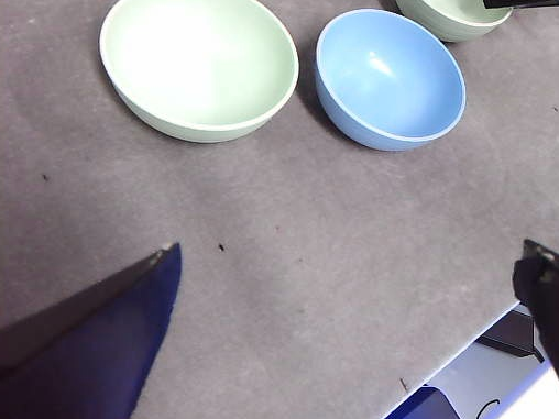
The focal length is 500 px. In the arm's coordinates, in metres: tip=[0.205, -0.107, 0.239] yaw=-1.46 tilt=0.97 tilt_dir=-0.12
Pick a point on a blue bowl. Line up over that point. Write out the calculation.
Blue bowl: at (391, 88)
Where the gripper would land: (239, 402)
Offset right in the image ≈ 0.108 m
Offset up in the image ≈ 0.267 m
Image right, in the arm's axes = (cos(yaw), sin(yaw)) = (cos(-1.46), sin(-1.46)) = (0.111, -0.994)
Image up, in the arm's axes = (-sin(yaw), cos(yaw)) = (0.994, 0.111)
Move = offset right × image right + offset up × image up = 0.108 × (0.111, -0.994) + 0.267 × (0.994, 0.111) = (0.277, -0.078) m
New position = tip + move = (0.205, -0.107) + (0.277, -0.078) = (0.482, -0.185) m
Distance to move = √(0.277² + (-0.078)²) = 0.288 m
Lined up to begin with (within 0.02 m)? 0.288 ≥ 0.02, so no
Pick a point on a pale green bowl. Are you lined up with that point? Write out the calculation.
Pale green bowl: at (197, 57)
Where the gripper would land: (239, 402)
Offset right in the image ≈ -0.065 m
Offset up in the image ≈ 0.253 m
Image right, in the arm's axes = (cos(yaw), sin(yaw)) = (cos(-1.46), sin(-1.46)) = (0.111, -0.994)
Image up, in the arm's axes = (-sin(yaw), cos(yaw)) = (0.994, 0.111)
Move = offset right × image right + offset up × image up = -0.065 × (0.111, -0.994) + 0.253 × (0.994, 0.111) = (0.244, 0.093) m
New position = tip + move = (0.205, -0.107) + (0.244, 0.093) = (0.449, -0.014) m
Distance to move = √(0.244² + 0.093²) = 0.261 m
Lined up (within 0.02 m)? 0.261 ≥ 0.02, so no
